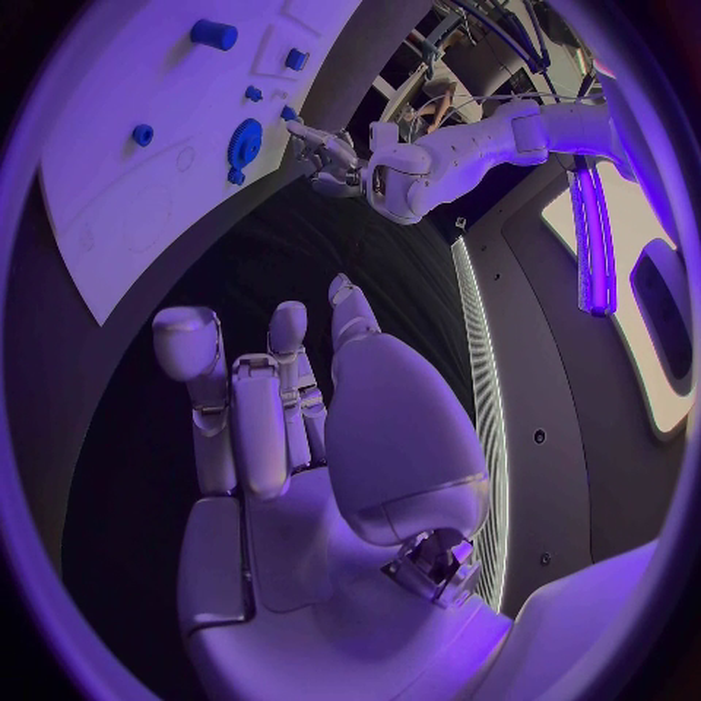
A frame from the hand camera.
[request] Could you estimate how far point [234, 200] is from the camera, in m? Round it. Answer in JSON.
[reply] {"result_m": 0.29}
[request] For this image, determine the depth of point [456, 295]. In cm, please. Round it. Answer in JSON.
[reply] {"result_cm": 195}
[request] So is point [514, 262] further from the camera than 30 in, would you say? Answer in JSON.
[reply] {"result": true}
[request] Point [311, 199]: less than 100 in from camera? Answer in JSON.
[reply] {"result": true}
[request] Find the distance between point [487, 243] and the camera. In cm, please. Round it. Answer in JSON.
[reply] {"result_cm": 195}
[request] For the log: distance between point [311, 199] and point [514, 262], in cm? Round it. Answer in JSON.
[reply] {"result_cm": 200}
